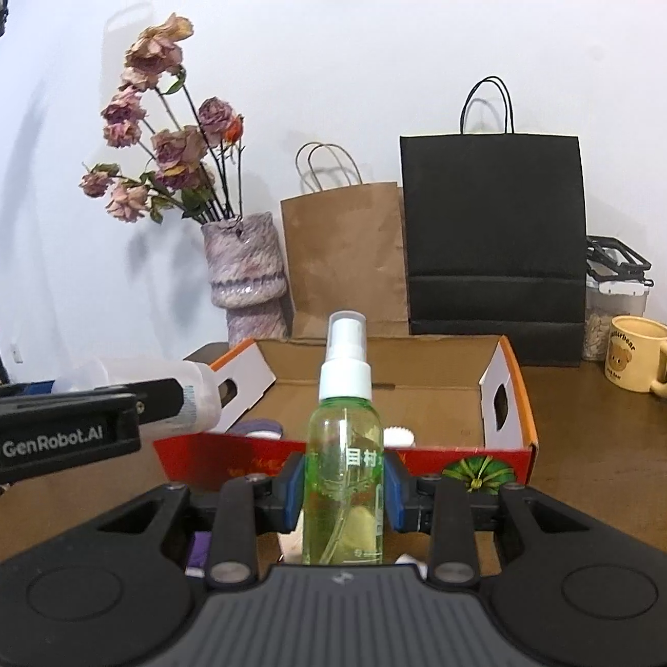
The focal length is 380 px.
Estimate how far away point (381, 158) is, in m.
0.558
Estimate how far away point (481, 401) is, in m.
0.430
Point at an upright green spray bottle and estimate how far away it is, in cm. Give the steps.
Location: (345, 462)
Edges: (307, 437), (383, 439)
Apparent size = sqrt((383 - 307)^2 + (439 - 437)^2) = 76 px
True size: about 2.8 cm
Distance = focal length * true size / apparent size = 380 * 2.8 / 76 = 14.0 cm
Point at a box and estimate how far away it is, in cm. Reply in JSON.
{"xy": [512, 416], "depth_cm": 29.4}
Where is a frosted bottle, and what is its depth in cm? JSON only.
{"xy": [194, 397], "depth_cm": 19.1}
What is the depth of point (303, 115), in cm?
55.8
